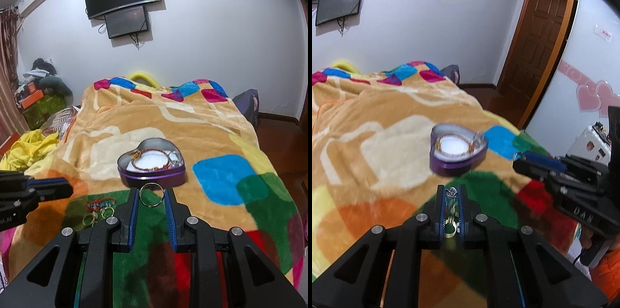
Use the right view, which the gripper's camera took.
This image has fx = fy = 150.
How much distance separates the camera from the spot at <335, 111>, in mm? 286 mm
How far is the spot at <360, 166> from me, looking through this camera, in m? 0.184 m
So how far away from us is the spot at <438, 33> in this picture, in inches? 42.8 in
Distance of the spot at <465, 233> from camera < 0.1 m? Yep
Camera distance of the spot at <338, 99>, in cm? 32.0 cm
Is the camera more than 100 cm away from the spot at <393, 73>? Nope
